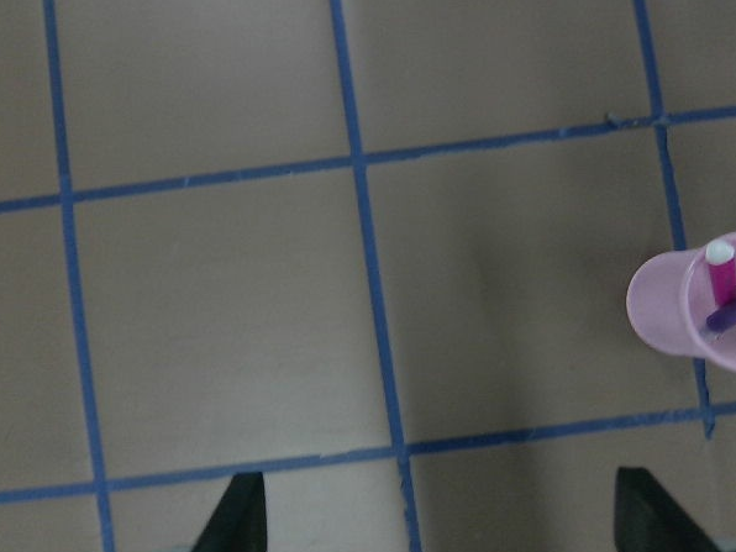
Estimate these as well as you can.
**State whether the purple pen at (723, 316) appears left or right of the gripper. Reply in plain English.**
Right for the purple pen at (723, 316).

**Please report the distance between the fingertips and the pink pen at (719, 255). Reply in plain English.**
roughly 29.2 centimetres

**Moving forward 10 centimetres along where it's aimed, does the hand stay short of the purple pen at (723, 316)? Return a boolean.**
true

